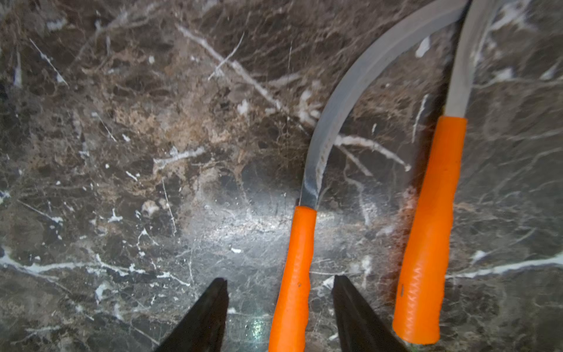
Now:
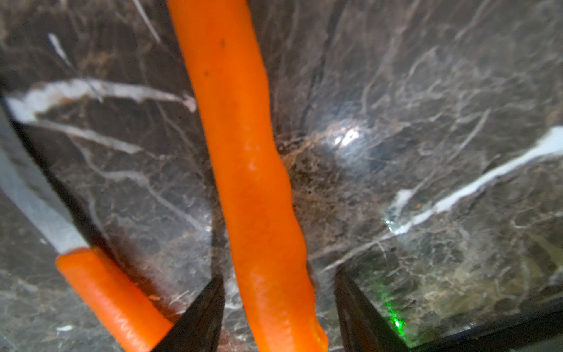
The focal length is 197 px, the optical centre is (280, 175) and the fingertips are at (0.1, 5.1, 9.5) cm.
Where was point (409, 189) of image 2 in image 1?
[484, 251]
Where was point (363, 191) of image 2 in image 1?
[460, 242]
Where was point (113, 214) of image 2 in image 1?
[332, 197]
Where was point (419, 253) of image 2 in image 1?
[474, 296]
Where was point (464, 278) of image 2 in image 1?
[494, 330]
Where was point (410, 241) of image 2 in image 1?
[472, 285]
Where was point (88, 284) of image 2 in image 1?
[305, 226]
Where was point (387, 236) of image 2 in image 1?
[460, 275]
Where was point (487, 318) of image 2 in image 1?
out of view
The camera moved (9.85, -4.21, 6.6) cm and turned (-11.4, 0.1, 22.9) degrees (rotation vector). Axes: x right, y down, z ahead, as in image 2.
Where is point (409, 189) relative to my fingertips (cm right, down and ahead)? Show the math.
Match in image 1: (484, 251)
Lens distortion: small
Without the rotation = (484, 251) rotated by (11.4, -0.1, -22.9) degrees = (486, 128)
Parallax in x = 486 − 409 = 77 px
Pixels from centre = 486 − 280 = 206 px
Depth = (focal length × move right − pixels from centre × move ahead) ÷ parallax = (197 × 9.85 − 206 × 6.6) ÷ 77 = (1940.45 − 1359.6) ÷ 77 = 580.85 ÷ 77 = 7.5 cm
Right of the camera = (x − centre x) × depth ÷ focal length = (409 − 280) × 7.5 ÷ 197 = 4.9 cm
Down from the camera = (y − centre y) × depth ÷ focal length = (189 − 175) × 7.5 ÷ 197 = 0.5 cm
From the fingertips = (right, down, depth) − fingertips = (4.9, 0.5, 7.5) − (0.1, 5.1, 9.5) = (4.8, -4.6, -2.0) cm
Would the fingertips close on that exact spot? no
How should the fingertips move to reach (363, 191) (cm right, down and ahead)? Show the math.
Match in image 1: (460, 242)
Lens distortion: small
Without the rotation = (460, 242) rotated by (11.4, -0.1, -22.9) degrees = (462, 129)
Parallax in x = 462 − 363 = 99 px
Pixels from centre = 462 − 280 = 182 px
Depth = (focal length × move right − pixels from centre × move ahead) ÷ parallax = (197 × 9.85 − 182 × 6.6) ÷ 99 = (1940.45 − 1201.2) ÷ 99 = 739.25 ÷ 99 = 7.5 cm
Right of the camera = (x − centre x) × depth ÷ focal length = (363 − 280) × 7.5 ÷ 197 = 3.2 cm
Down from the camera = (y − centre y) × depth ÷ focal length = (191 − 175) × 7.5 ÷ 197 = 0.6 cm
From the fingertips = (right, down, depth) − fingertips = (3.2, 0.6, 7.5) − (0.1, 5.1, 9.5) = (3.1, -4.5, -2.0) cm
Would the fingertips close on that exact spot? no
